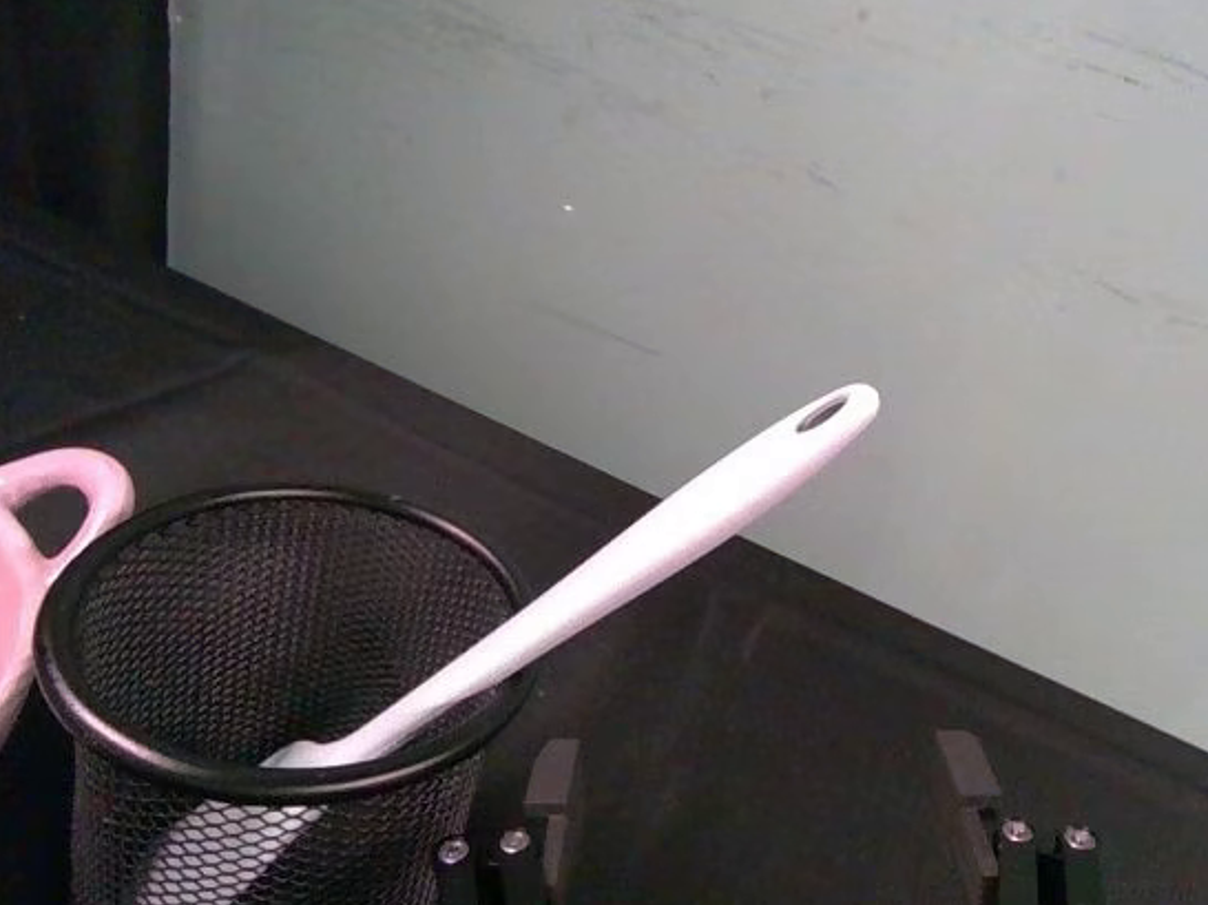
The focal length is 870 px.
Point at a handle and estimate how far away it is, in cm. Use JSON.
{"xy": [766, 472], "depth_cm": 14.6}
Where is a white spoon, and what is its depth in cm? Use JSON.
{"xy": [191, 883], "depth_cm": 15.1}
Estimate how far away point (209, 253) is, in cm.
87.6
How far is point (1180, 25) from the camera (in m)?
0.564
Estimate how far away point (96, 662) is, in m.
0.168
